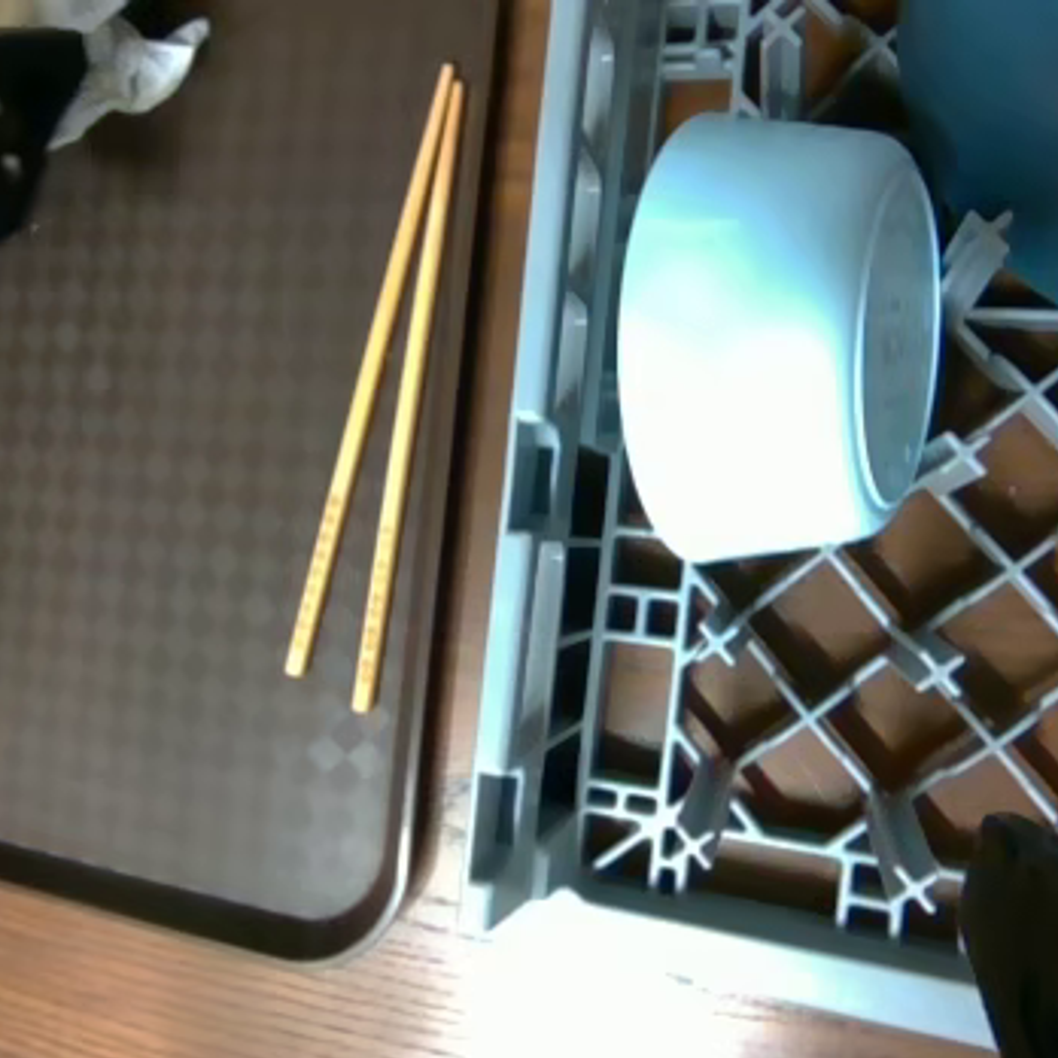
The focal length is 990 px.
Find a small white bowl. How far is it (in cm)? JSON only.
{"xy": [779, 284], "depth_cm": 20.8}
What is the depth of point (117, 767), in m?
0.419
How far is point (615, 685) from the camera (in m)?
0.350
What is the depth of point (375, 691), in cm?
37.9
